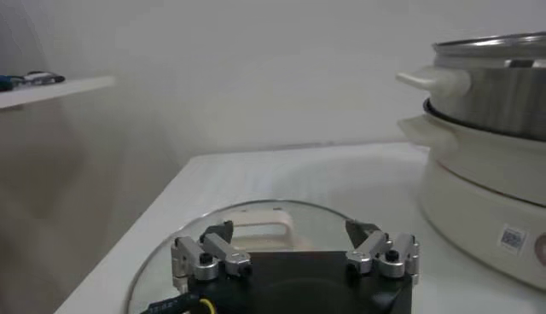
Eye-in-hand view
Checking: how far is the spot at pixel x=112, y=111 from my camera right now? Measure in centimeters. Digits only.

67.9

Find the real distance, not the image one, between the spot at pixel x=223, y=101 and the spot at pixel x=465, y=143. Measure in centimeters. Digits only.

50.4

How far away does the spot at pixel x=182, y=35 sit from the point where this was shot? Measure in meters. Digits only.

0.607

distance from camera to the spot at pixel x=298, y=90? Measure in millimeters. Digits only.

634

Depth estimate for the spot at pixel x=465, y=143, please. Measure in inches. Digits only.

10.9

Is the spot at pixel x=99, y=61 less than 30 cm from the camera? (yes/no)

No.

